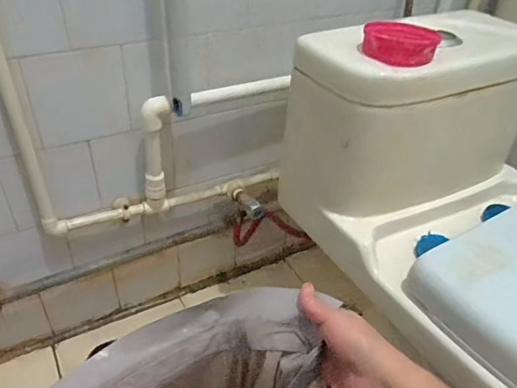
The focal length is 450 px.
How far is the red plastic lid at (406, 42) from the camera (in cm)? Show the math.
Opposite edges: (362, 33), (437, 48)
Actual span: about 9.7 cm
Span in pixels = sqrt((437 - 362)^2 + (48 - 33)^2) = 76 px
Depth = focal length * actual span / span in pixels = 450 * 9.7 / 76 = 57.4 cm
